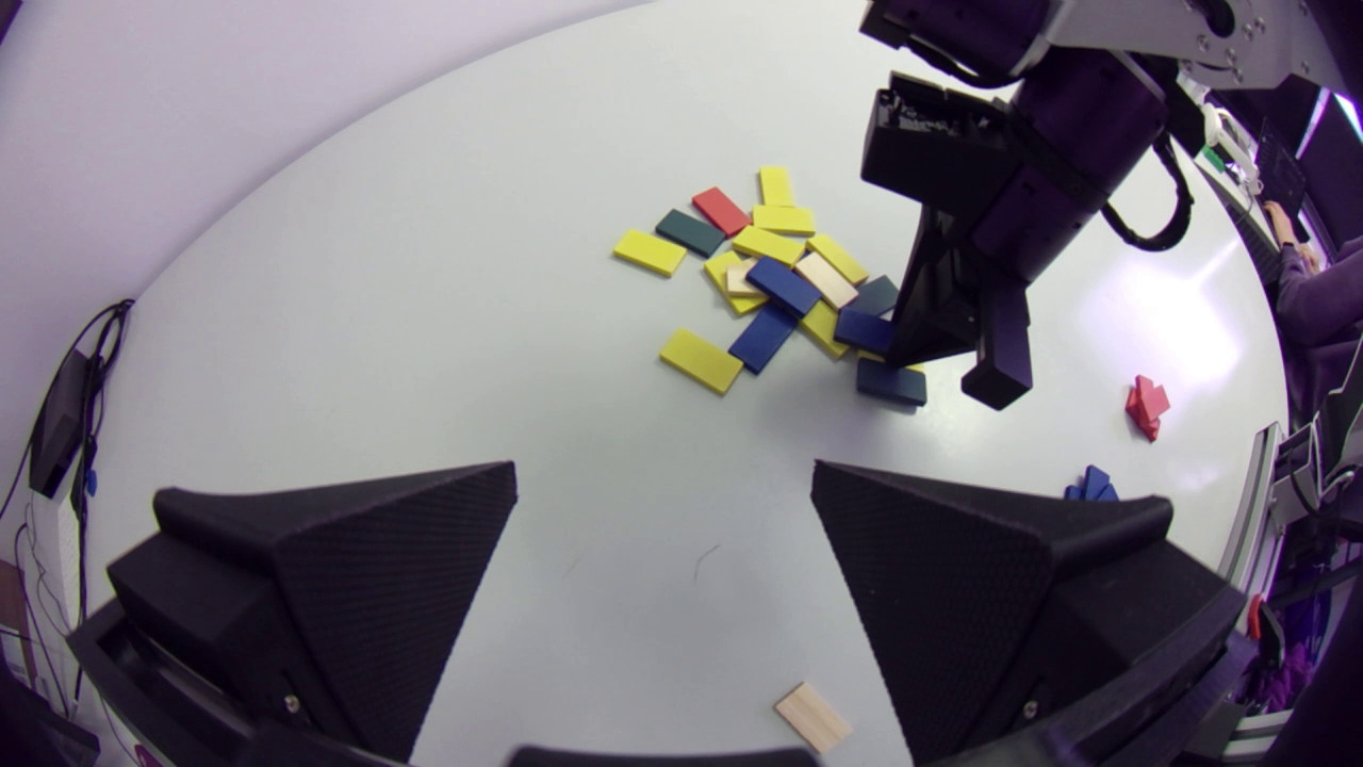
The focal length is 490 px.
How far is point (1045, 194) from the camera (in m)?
0.133
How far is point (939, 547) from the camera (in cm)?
6.1
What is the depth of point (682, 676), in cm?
19.0
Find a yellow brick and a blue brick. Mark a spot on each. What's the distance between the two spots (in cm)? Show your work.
Yellow brick: pixel (693, 355), depth ~ 26.3 cm
Blue brick: pixel (773, 323), depth ~ 27.0 cm
Gap in the image plane ~ 4.9 cm
Depth gap = 27.0 - 26.3 = 0.7 cm
Total distance = sqrt(gap in the image plane**2 + depth gap**2) = sqrt(4.9**2 + 0.7**2) = 4.9 cm
